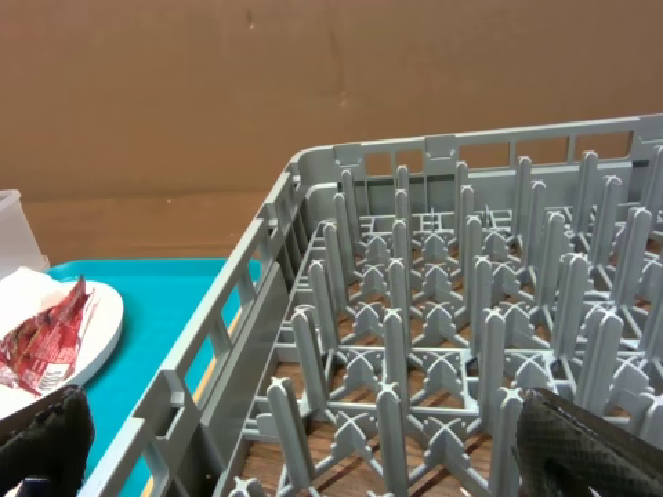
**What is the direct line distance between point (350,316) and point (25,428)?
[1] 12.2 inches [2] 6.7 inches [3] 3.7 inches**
[1]

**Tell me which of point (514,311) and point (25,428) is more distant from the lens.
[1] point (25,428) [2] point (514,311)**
[2]

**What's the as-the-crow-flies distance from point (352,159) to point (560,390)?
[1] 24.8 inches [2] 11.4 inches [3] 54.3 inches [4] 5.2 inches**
[2]

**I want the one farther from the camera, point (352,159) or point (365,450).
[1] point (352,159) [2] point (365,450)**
[1]

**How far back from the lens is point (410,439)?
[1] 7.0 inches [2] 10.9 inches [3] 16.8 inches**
[2]

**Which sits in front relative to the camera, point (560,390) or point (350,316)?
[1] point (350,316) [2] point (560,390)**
[2]

